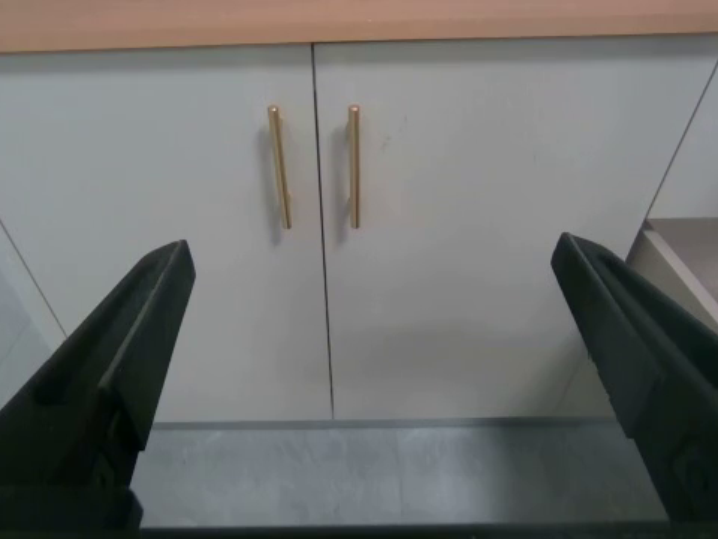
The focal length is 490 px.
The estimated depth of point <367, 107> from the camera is 50.0 cm.
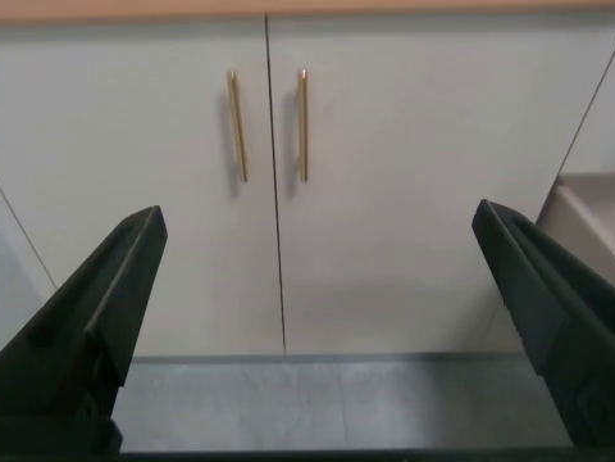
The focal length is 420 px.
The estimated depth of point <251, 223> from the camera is 62.8 cm.
